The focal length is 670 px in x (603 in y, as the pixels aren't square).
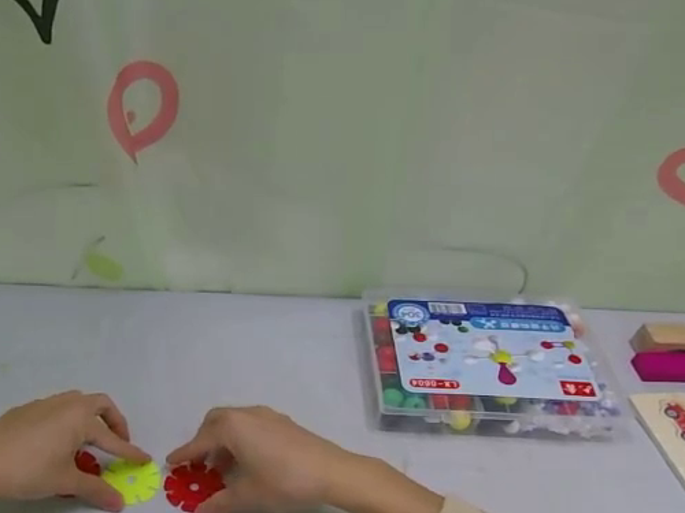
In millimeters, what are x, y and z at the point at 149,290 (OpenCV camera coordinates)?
(-202, 37, 685)

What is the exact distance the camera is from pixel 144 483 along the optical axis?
0.50 meters

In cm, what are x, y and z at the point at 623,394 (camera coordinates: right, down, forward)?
(24.2, 13.7, 63.1)

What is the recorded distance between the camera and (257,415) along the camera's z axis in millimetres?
470

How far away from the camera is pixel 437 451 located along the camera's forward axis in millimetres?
573

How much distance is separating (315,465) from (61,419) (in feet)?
0.61

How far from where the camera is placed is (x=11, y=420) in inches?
17.41

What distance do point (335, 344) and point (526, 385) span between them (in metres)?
0.17

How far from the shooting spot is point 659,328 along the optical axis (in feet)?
2.32

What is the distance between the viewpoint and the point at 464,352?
24.50 inches

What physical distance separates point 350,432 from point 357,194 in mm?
236

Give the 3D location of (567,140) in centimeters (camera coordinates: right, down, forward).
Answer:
(18.0, -10.2, 62.3)

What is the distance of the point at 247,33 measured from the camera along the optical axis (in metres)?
0.53

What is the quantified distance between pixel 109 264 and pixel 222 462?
27.0 centimetres

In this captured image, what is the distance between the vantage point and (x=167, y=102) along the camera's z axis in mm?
588

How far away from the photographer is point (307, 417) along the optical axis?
1.929ft
